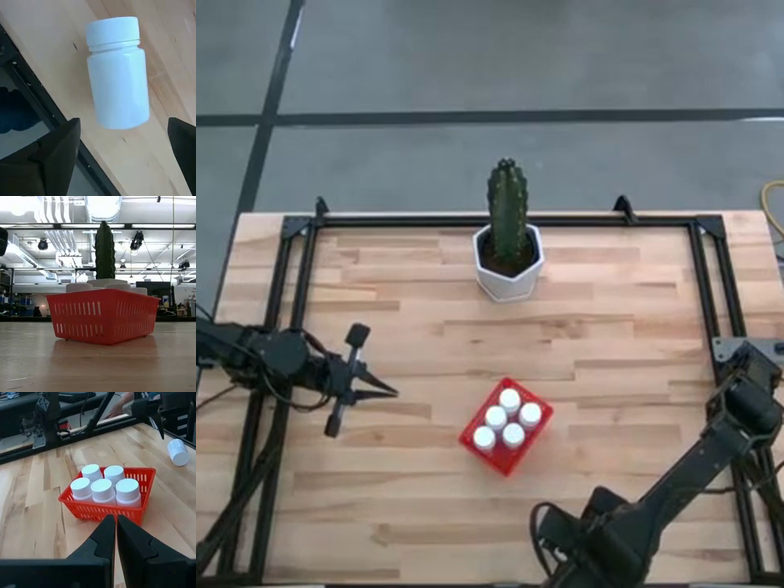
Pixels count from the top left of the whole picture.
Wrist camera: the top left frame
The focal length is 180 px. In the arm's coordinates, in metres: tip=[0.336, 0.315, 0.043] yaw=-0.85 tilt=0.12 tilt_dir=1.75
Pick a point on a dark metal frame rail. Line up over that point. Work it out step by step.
Dark metal frame rail: at (42, 103)
Where the gripper would land: (128, 123)
Offset right in the image ≈ -0.075 m
Offset up in the image ≈ -0.001 m
Image right, in the arm's axes = (cos(yaw), sin(yaw)) = (cos(-0.85), sin(-0.85)) = (0.660, -0.751)
Image up, in the arm's axes = (-sin(yaw), cos(yaw)) = (0.751, 0.660)
Move = offset right × image right + offset up × image up = -0.075 × (0.660, -0.751) + (-0.001) × (0.751, 0.660) = (-0.050, 0.056) m
Goal = tip + move = (0.336, 0.315) + (-0.050, 0.056) = (0.286, 0.371) m
Length of the move = √((-0.050)² + 0.056²) = 0.075 m
Already lined up (within 0.02 m)? 0.075 ≥ 0.02, so no
